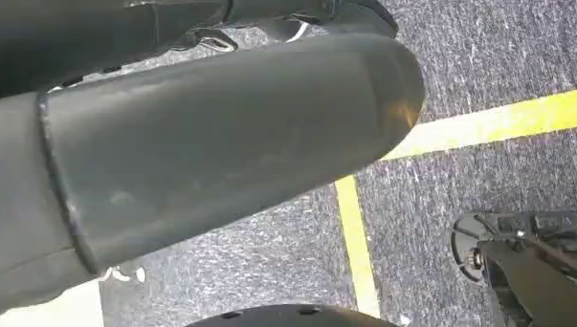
Between point (543, 218) and point (431, 184), which is further from where the shot was taken? -> point (431, 184)
Between point (96, 310) and point (429, 15), which is further from where the shot was taken? -> point (96, 310)
Between point (494, 39) and point (274, 254), which is further from where the shot was taken? -> point (274, 254)
